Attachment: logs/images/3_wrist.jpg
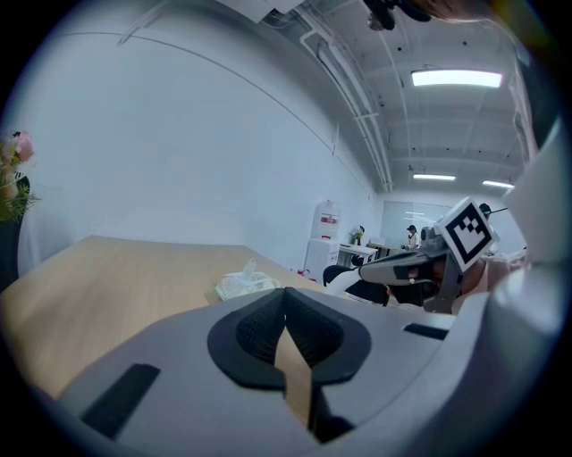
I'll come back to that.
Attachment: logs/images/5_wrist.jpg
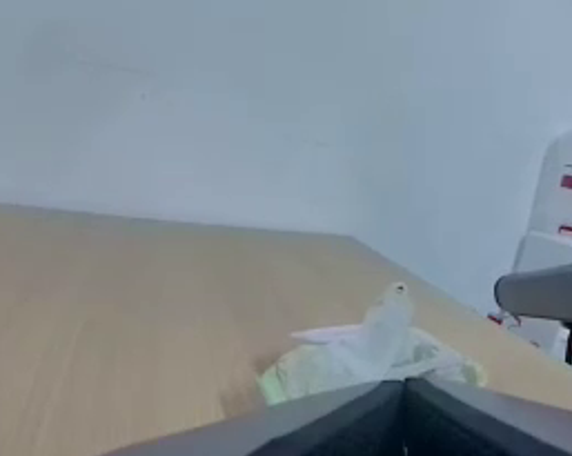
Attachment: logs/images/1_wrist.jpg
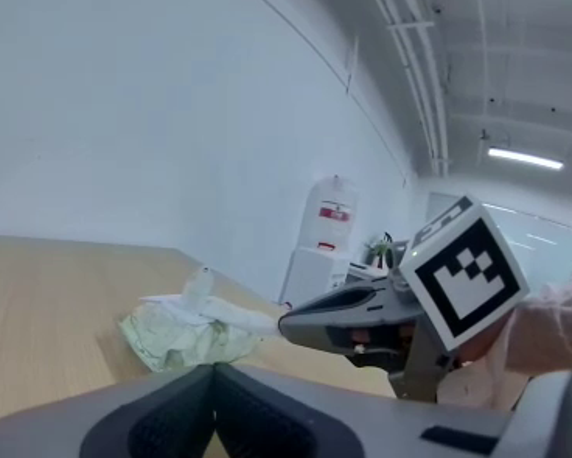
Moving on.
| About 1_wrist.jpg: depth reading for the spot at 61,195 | 49.6 cm. |
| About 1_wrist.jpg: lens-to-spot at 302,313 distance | 20.6 cm. |
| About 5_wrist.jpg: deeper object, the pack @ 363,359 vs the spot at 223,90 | The spot at 223,90. |
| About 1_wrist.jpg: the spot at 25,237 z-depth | 40.5 cm. |
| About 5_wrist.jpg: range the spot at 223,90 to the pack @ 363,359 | 66.9 cm. |
